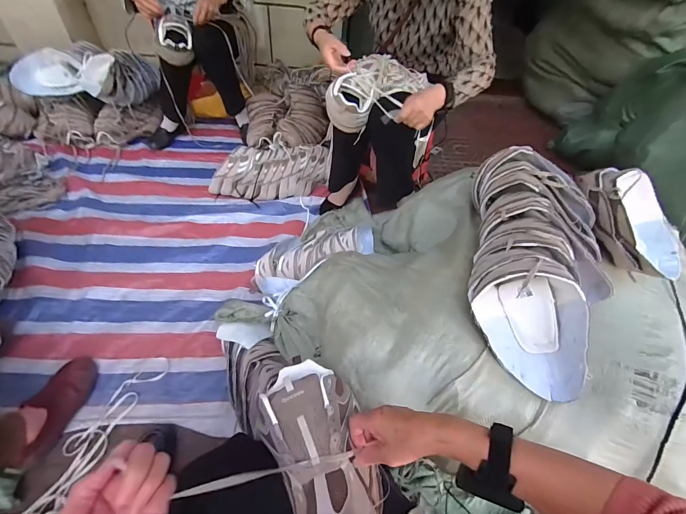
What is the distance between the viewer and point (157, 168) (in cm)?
134.1

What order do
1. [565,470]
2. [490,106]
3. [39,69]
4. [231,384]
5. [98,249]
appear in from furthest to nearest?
[490,106]
[39,69]
[98,249]
[231,384]
[565,470]

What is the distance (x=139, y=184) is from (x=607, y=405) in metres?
1.610

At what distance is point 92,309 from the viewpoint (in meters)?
0.946

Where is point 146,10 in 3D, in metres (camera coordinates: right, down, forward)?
(-0.690, -0.867, 1.101)

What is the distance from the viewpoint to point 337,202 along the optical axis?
1.249 m

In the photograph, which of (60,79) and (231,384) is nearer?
(231,384)

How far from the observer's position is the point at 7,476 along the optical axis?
0.647 meters

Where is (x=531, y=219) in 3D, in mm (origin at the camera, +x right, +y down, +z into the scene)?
(370, -74, 614)

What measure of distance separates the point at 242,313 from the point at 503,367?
1.863 feet

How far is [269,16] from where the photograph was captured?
162.5cm

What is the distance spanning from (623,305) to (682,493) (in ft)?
1.019

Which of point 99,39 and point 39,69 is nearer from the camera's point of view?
point 39,69

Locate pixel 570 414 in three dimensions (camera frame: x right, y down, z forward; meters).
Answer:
(0.397, 0.274, 0.544)

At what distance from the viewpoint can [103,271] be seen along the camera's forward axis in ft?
3.314

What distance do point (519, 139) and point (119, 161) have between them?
1996mm

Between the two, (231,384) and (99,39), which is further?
(99,39)

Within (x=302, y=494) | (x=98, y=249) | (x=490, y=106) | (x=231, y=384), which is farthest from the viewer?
(x=490, y=106)

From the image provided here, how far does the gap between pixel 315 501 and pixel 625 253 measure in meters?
0.686

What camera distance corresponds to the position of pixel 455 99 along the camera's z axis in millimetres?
801

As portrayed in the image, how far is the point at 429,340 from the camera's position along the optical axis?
0.596 meters

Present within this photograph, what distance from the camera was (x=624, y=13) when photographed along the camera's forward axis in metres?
1.304

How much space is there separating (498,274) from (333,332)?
0.323 metres
